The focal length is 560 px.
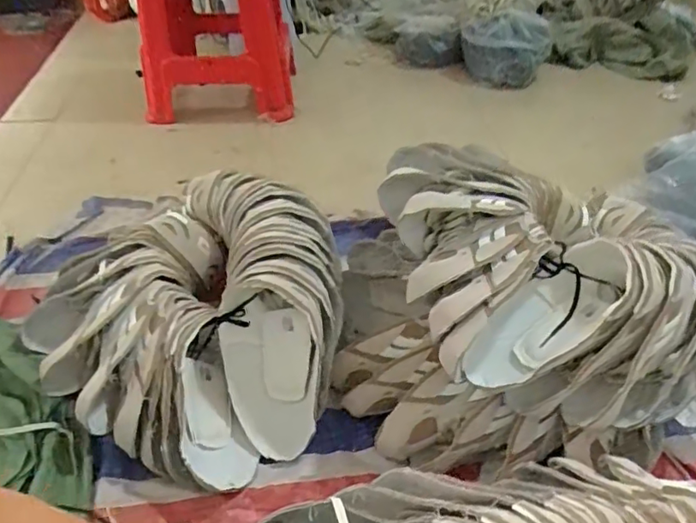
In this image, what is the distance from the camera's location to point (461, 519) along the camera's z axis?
473mm

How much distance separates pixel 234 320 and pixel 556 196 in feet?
1.707

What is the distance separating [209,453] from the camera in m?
0.755

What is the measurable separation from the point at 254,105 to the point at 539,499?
131.9cm

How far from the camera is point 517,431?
2.313 ft

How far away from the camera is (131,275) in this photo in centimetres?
86.1

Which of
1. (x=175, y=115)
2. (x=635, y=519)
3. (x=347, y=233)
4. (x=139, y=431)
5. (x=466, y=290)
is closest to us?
(x=635, y=519)

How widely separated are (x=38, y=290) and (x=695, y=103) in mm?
1656

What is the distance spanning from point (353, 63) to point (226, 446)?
1.333 m

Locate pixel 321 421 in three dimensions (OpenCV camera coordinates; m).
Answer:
(-0.037, 0.225, 0.793)

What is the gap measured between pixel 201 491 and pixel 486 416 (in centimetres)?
37.6

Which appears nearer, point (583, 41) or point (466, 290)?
point (466, 290)

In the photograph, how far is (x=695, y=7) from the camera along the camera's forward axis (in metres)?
1.902

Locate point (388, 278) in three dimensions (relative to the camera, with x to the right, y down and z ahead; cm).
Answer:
(6.6, 2.7, 91.9)

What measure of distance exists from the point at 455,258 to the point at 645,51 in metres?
1.362

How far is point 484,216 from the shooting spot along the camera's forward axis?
0.757 meters

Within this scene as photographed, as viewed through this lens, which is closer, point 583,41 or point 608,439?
point 608,439

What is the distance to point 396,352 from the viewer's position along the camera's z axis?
2.641 feet

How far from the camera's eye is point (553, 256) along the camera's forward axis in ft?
2.429

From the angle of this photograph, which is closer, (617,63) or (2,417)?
(2,417)

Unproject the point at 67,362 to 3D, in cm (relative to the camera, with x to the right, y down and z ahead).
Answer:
(-39.2, 14.1, 79.5)

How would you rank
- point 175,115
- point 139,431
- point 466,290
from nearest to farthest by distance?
point 466,290 → point 139,431 → point 175,115

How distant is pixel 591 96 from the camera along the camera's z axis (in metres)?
1.574
